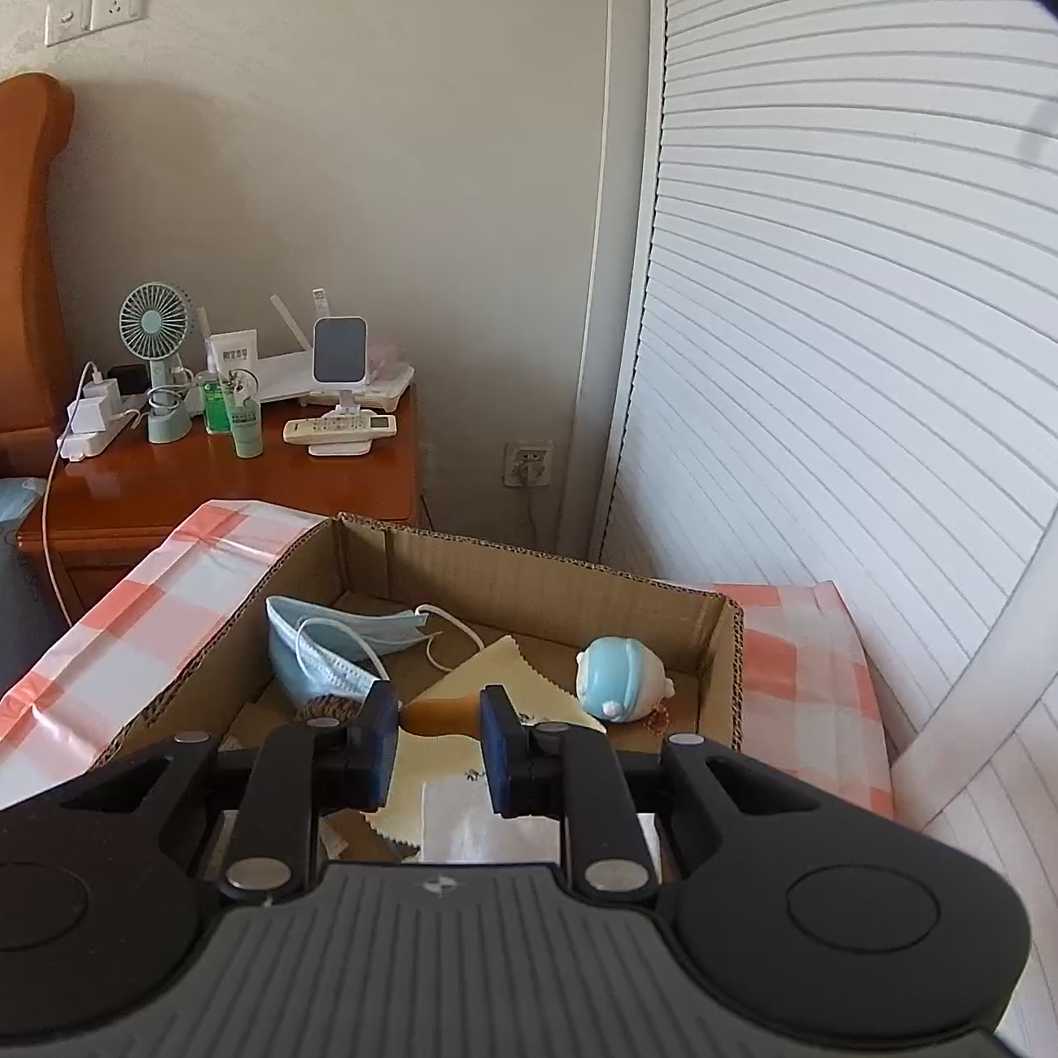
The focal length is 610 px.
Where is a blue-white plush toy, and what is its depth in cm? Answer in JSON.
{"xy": [620, 674], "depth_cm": 29.8}
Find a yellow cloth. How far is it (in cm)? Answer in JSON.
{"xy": [448, 754], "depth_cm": 29.8}
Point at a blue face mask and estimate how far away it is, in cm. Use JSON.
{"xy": [317, 644], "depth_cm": 30.5}
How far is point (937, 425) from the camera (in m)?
0.30
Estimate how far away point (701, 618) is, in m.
0.33
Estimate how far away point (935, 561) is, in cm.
30.9
